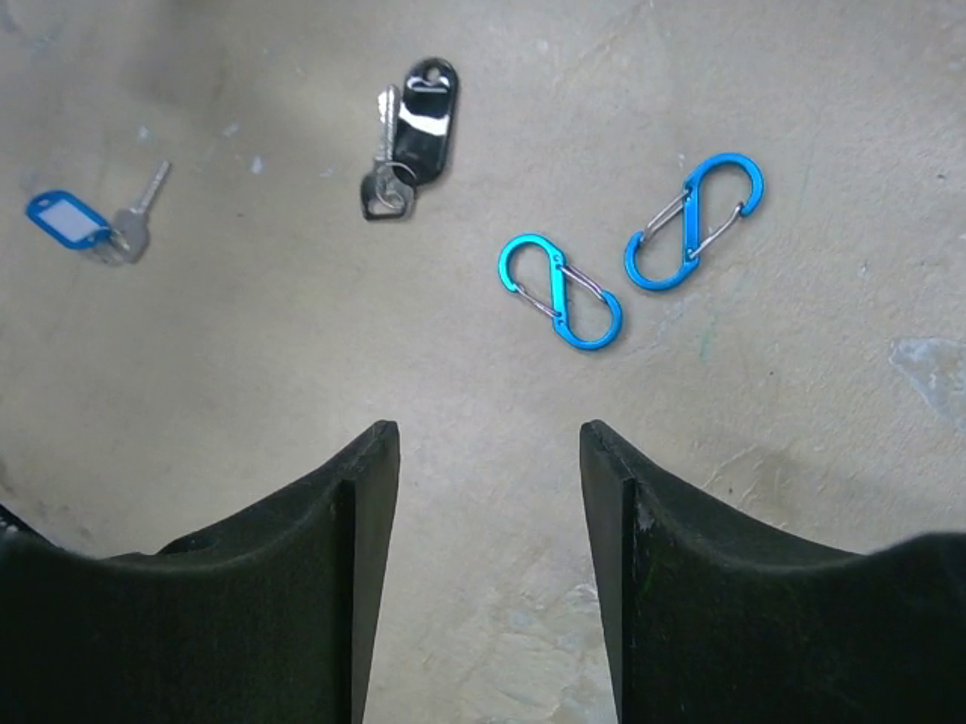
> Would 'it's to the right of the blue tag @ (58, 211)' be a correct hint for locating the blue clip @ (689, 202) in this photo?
Yes.
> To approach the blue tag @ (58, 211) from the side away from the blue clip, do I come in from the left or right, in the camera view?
Left.
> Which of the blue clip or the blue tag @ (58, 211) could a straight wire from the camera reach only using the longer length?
The blue tag.
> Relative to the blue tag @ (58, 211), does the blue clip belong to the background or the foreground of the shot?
The foreground.
